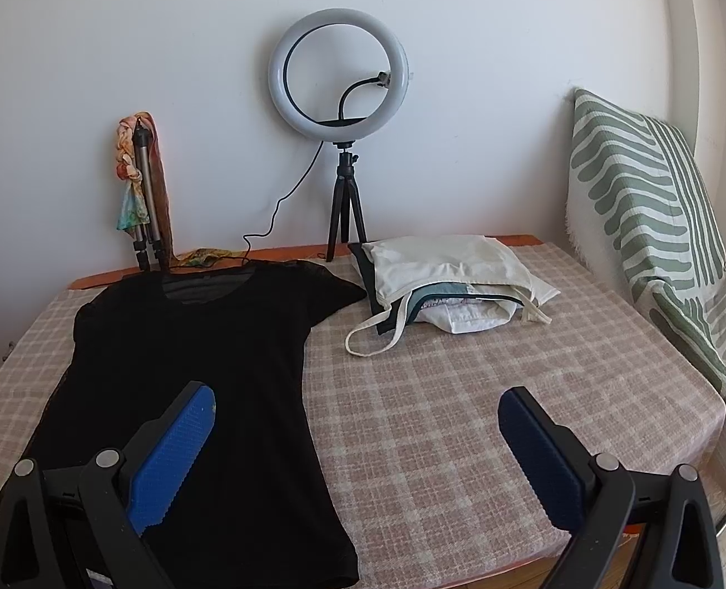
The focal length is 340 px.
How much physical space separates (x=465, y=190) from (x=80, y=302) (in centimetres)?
87.5

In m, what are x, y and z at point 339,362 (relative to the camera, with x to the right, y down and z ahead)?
(-0.028, 0.081, 0.406)

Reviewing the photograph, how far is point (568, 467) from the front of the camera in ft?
0.206

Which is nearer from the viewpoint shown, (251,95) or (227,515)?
(227,515)

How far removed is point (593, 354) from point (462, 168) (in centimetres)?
47.9

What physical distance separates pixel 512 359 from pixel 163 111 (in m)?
0.728

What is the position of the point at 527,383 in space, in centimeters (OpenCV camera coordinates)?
(19.4, 10.5, 36.4)

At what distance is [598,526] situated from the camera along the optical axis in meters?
0.043

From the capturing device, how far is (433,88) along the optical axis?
593 mm

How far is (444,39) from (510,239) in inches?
19.40

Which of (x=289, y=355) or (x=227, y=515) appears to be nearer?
(x=227, y=515)

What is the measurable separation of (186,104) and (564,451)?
71.4 centimetres

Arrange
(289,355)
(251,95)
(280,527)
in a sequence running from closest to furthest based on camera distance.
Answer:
(280,527) < (289,355) < (251,95)

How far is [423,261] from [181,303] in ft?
1.305

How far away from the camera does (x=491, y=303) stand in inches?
18.54

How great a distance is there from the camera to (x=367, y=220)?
2.386 ft

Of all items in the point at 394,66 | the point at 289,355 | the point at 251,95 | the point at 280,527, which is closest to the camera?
the point at 280,527

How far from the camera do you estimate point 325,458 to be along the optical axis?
0.960 feet

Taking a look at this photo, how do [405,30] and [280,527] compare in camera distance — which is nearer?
[280,527]

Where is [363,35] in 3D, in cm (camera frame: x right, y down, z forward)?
(0.3, -48.6, 51.2)

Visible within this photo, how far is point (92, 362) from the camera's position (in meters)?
0.368

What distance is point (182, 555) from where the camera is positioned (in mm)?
189

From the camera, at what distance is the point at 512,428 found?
9.3 centimetres
